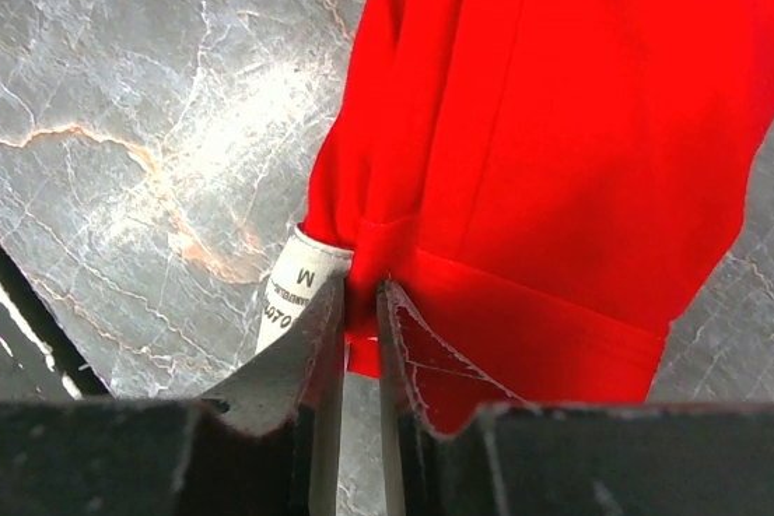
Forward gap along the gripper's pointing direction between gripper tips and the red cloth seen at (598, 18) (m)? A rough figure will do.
Roughly 0.04 m.
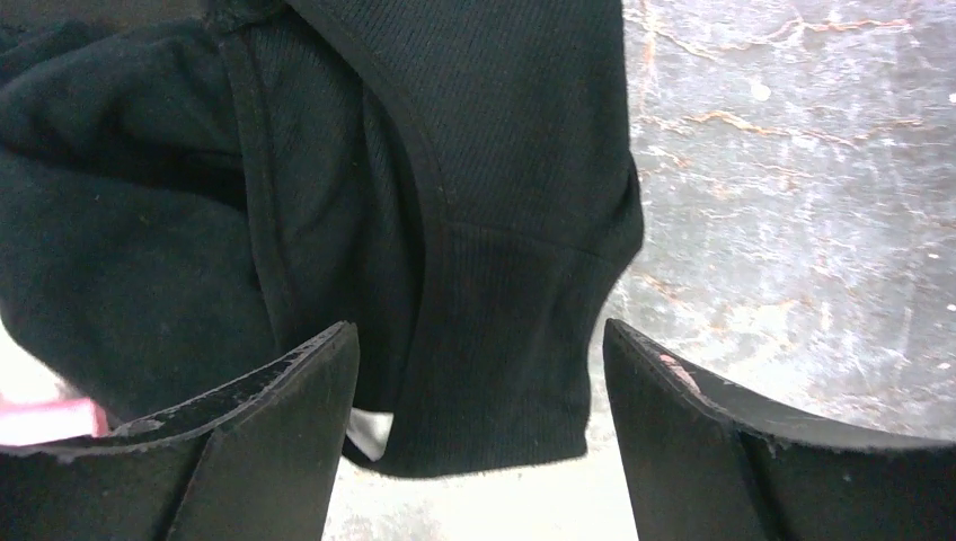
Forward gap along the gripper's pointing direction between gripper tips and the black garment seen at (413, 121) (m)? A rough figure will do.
Roughly 0.05 m.
